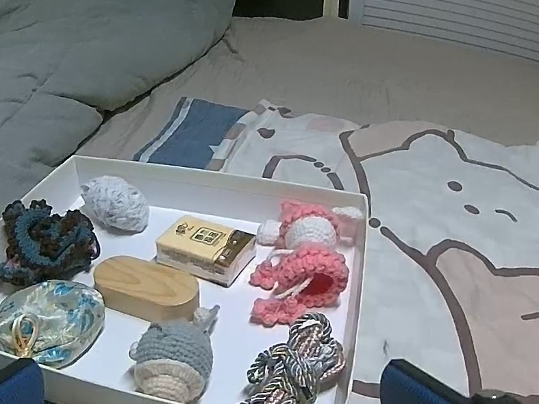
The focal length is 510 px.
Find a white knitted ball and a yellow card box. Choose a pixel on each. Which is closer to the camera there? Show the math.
White knitted ball: pixel (115, 204), depth ~ 46.5 cm
Yellow card box: pixel (206, 248), depth ~ 42.2 cm
Depths: 42.2 < 46.5
Closer to the camera: yellow card box
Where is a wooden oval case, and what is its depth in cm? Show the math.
Location: (146, 293)
Opposite edges: (136, 317), (154, 261)
Span in the image = sqrt((154 - 136)**2 + (317 - 261)**2) = 59 px
Real span ~ 4.8 cm
Distance from the camera = focal length * real span / span in the image = 510 * 4.8 / 59 = 41.5 cm
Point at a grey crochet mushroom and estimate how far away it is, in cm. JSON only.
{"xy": [172, 355], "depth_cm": 30.9}
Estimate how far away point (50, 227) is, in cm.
41.9
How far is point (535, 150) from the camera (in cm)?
60.2
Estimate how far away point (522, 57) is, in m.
1.05
